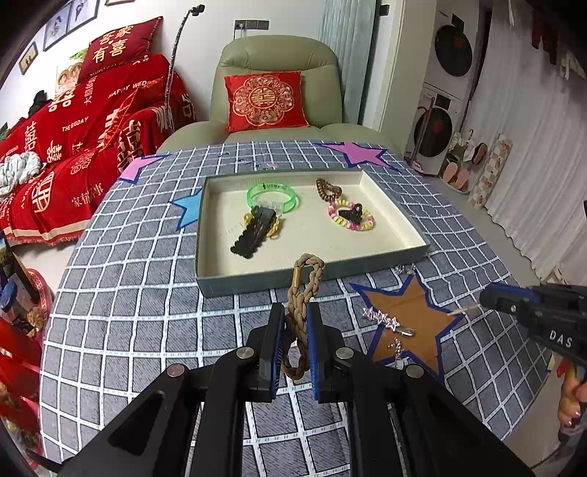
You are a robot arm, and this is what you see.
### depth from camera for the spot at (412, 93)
It's roughly 39.3 inches from the lens.

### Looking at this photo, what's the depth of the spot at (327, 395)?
About 2.6 inches.

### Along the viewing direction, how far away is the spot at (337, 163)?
Close to 19.2 inches.

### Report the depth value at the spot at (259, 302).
9.1 inches from the camera.

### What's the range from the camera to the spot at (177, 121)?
43.3 inches, roughly.

